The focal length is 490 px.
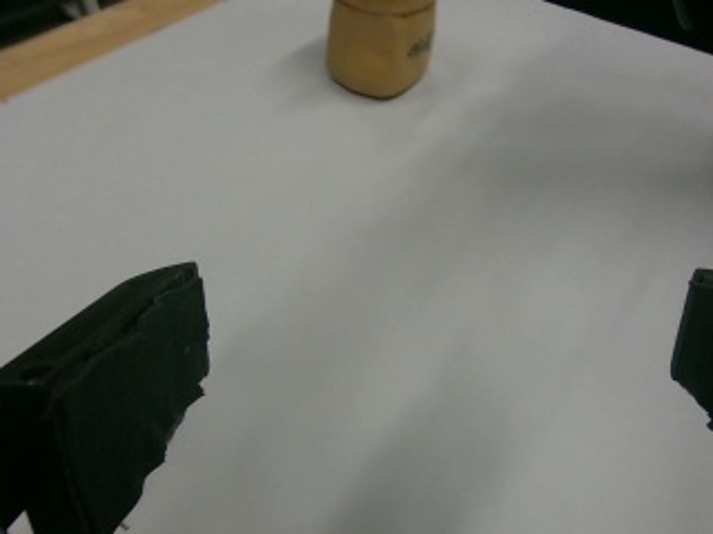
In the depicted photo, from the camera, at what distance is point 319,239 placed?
266 mm

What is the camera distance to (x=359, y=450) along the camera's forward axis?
0.644 feet

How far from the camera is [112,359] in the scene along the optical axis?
0.07m

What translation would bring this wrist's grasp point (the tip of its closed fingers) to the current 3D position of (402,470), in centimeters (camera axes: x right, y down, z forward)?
(0.0, 7.4, 7.9)

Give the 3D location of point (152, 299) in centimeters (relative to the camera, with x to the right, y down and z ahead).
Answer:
(-3.3, 0.5, 8.1)

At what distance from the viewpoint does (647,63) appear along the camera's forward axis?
1.336ft

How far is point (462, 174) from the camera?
30.4 centimetres

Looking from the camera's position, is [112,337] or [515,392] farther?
[515,392]

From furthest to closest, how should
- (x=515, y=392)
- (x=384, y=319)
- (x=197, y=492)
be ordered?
(x=384, y=319) → (x=515, y=392) → (x=197, y=492)

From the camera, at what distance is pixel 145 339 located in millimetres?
76

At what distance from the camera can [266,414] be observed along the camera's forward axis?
205 mm

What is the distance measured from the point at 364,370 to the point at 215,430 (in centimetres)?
6.6

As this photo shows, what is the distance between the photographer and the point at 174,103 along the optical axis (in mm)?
339

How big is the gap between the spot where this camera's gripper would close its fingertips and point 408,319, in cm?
12.5

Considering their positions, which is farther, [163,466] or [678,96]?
[678,96]

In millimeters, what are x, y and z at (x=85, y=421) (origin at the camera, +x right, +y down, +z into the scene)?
(-34, 20, 64)

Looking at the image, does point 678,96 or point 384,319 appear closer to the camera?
point 384,319

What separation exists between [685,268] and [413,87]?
224 millimetres

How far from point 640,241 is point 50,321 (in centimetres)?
31.3

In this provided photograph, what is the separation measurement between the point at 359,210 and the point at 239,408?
5.08 inches

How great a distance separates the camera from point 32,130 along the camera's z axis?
1.035 ft

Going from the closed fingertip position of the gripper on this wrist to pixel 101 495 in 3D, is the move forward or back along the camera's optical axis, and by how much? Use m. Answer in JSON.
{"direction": "back", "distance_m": 0.046}

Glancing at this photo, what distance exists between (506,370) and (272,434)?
10.8 cm

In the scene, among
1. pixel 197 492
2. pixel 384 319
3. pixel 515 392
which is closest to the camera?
pixel 197 492

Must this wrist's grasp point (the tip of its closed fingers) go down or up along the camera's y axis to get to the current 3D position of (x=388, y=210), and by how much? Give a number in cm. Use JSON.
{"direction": "up", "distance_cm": 4.1}

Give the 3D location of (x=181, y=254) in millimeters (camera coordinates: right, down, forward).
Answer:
(-90, -6, 257)

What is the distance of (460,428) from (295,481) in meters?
0.07
